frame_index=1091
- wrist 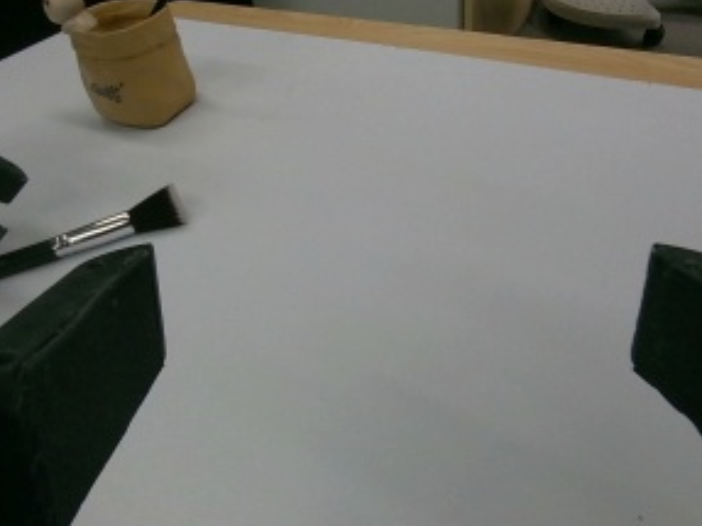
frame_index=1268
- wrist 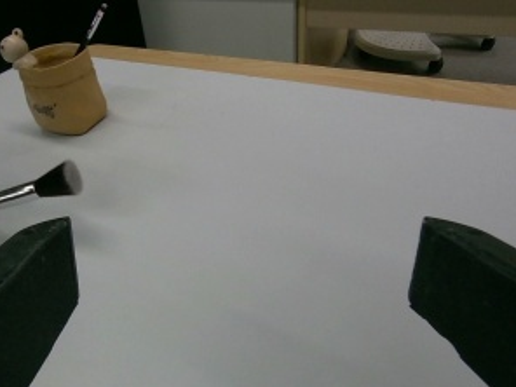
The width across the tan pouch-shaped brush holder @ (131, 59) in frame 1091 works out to 7.6 cm.
